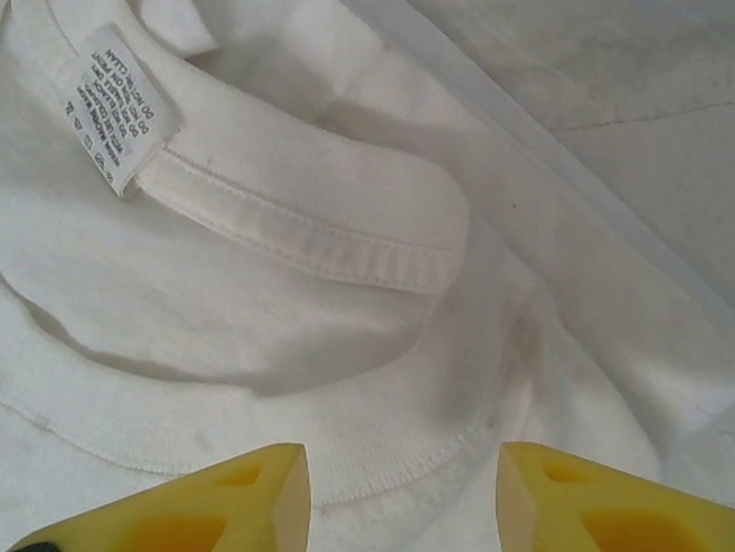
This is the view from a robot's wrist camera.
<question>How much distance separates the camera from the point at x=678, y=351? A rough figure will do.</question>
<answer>Somewhere near 5 inches.</answer>
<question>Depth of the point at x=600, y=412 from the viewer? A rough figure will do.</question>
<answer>Maybe 5 inches.</answer>
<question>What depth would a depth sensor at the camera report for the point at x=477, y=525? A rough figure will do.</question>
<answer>Roughly 5 inches.</answer>
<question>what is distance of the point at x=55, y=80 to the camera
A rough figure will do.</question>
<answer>About 5 inches from the camera.</answer>
